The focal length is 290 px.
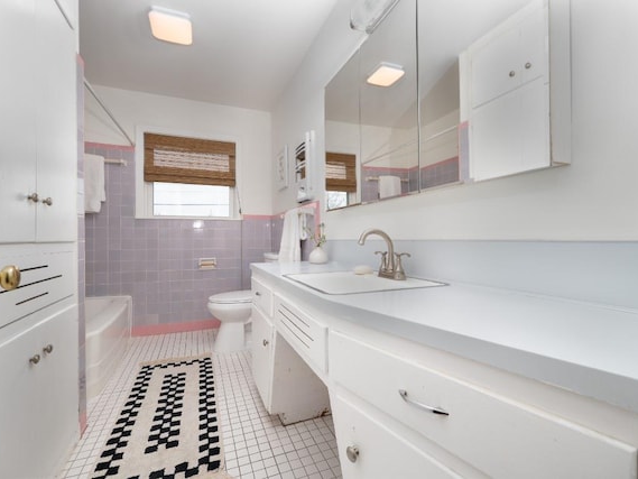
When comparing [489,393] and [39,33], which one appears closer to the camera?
[489,393]

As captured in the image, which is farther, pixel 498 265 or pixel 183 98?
pixel 183 98

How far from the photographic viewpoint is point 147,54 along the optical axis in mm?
2207

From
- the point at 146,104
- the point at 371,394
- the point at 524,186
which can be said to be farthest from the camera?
the point at 146,104

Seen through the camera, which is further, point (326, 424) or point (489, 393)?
point (326, 424)

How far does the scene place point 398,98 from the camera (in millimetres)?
1306

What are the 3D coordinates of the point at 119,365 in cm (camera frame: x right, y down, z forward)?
(-149, 93, 209)

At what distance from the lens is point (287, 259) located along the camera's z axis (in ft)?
7.47

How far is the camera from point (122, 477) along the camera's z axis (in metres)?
1.09

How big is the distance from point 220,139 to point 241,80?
0.68 metres

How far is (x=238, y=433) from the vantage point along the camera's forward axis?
1360mm

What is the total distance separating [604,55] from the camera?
67 cm

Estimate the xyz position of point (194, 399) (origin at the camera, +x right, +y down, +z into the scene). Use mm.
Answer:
(-724, 929, 1643)

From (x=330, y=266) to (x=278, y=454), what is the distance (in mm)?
899

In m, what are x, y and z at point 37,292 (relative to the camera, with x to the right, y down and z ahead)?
(-1.01, 0.19, 1.00)

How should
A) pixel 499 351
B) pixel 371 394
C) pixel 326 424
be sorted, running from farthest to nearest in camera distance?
pixel 326 424
pixel 371 394
pixel 499 351

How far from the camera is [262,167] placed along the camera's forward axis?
3.24 m

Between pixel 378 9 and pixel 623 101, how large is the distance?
1128 mm

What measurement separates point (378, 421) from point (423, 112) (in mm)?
1082

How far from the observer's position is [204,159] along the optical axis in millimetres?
2971

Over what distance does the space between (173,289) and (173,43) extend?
2.15m

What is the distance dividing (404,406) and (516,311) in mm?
318

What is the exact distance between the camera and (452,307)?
2.20 feet
